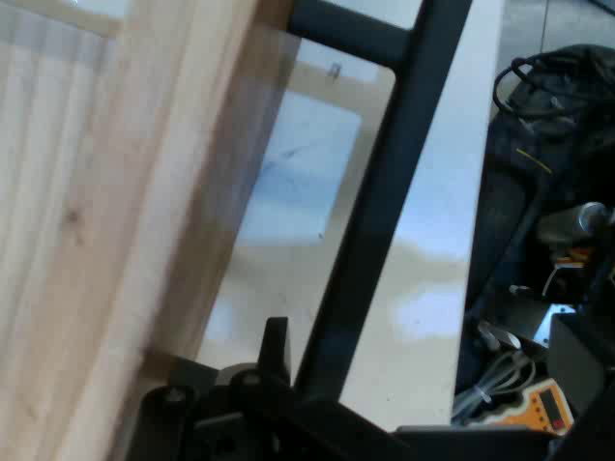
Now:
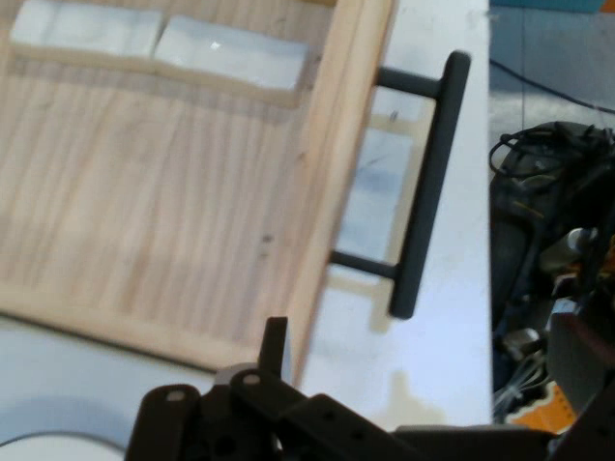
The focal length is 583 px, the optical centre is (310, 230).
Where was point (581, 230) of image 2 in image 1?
[599, 206]
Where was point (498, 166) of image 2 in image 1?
[503, 100]
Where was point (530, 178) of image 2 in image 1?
[542, 120]
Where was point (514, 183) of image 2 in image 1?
[521, 124]
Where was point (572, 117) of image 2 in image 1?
[607, 36]
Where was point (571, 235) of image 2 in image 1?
[585, 210]
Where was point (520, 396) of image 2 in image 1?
[489, 401]
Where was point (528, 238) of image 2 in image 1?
[528, 198]
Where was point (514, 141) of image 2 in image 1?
[528, 68]
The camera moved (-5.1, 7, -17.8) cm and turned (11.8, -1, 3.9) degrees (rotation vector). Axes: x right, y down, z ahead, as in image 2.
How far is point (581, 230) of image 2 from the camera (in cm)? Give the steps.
In image 1: (599, 206)
Lens distortion: small
With the camera's turn undone = (599, 206) rotated by (-11.8, 1, -3.9) degrees = (616, 307)
Parallax in y = 307 − 230 = 77 px
Pixels from centre = 307 − 230 = 77 px
Depth = (focal length × move down − pixels from centre × move ahead) ÷ parallax = (583 × 7 − 77 × (-17.8)) ÷ 77 = (4081 − (-1370.6)) ÷ 77 = 5451.6 ÷ 77 = 70.8 cm
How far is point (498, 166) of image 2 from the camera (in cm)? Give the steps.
In image 1: (503, 100)
Lens distortion: small
With the camera's turn undone = (503, 100) rotated by (-11.8, 1, -3.9) degrees = (504, 209)
Parallax in y = 209 − 166 = 43 px
Pixels from centre = 209 − 230 = -21 px
Depth = (focal length × move down − pixels from centre × move ahead) ÷ parallax = (583 × 7 − (-21) × (-17.8)) ÷ 43 = (4081 − 373.8) ÷ 43 = 3707.2 ÷ 43 = 86.2 cm
